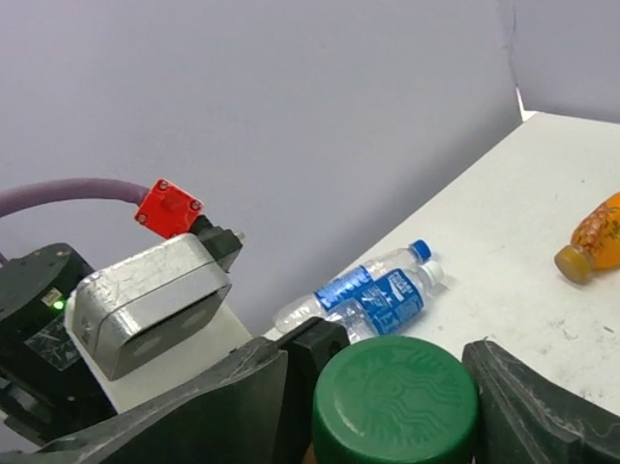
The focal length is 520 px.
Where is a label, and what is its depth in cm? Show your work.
Location: (335, 292)
Endpoints: (319, 302), (367, 271)
Apparent span = √((367 - 319)² + (302 - 271)²) = 57 px
Physical span ≈ 7.5 cm
Distance = focal length · physical span / apparent span = 520 · 7.5 / 57 = 68.4 cm
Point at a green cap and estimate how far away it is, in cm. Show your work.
Location: (394, 406)
Endpoints: (313, 423), (476, 423)
Apparent span = 476 - 313 = 163 px
Physical span ≈ 3.6 cm
Distance = focal length · physical span / apparent span = 520 · 3.6 / 163 = 11.5 cm
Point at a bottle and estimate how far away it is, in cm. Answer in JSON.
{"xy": [612, 232], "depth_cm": 58.2}
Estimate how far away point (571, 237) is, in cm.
61.2
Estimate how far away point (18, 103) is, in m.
0.539
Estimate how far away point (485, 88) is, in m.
0.905
